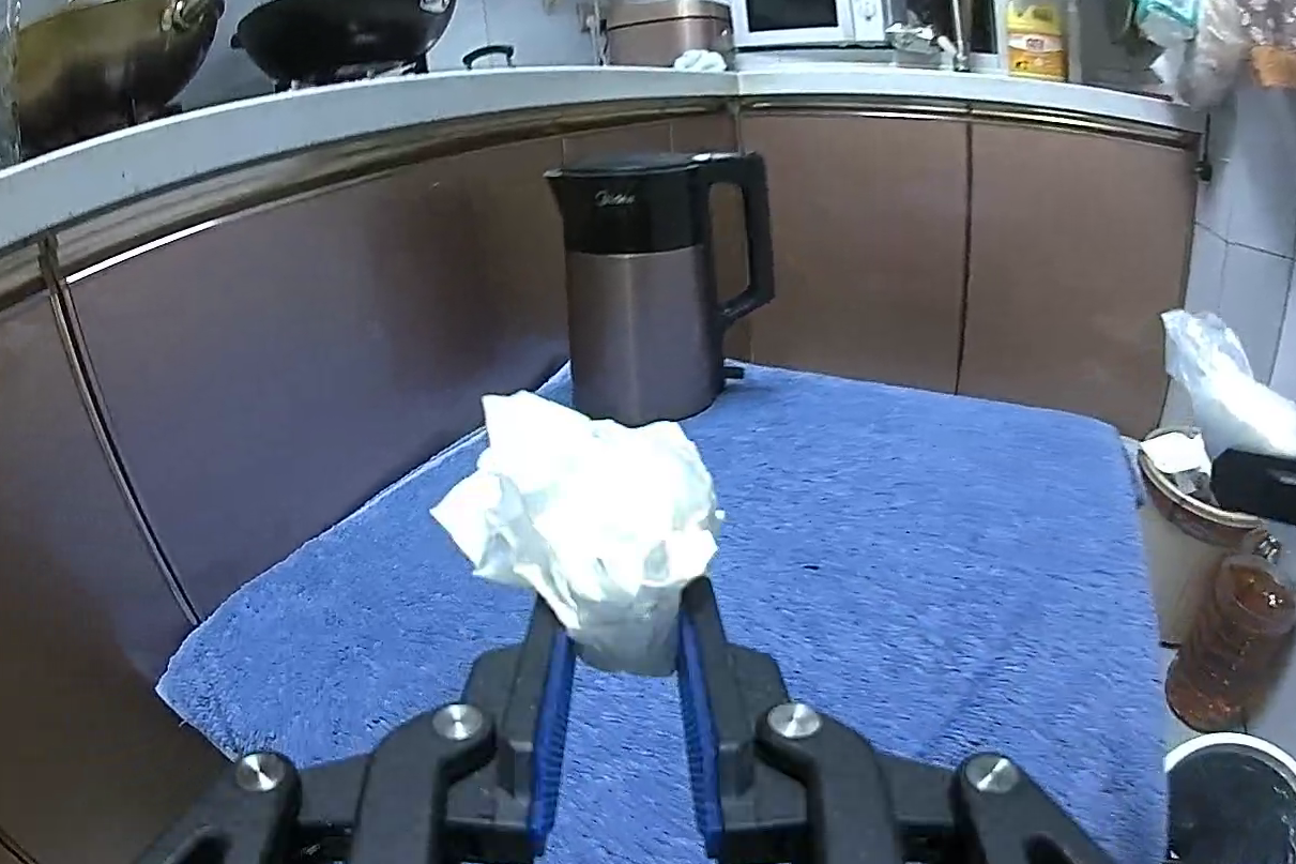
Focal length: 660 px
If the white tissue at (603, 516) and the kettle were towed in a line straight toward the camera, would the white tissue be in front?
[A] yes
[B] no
[A] yes
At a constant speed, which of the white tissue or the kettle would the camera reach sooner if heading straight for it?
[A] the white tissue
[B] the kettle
[A] the white tissue
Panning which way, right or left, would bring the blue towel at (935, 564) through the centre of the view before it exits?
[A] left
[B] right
[B] right
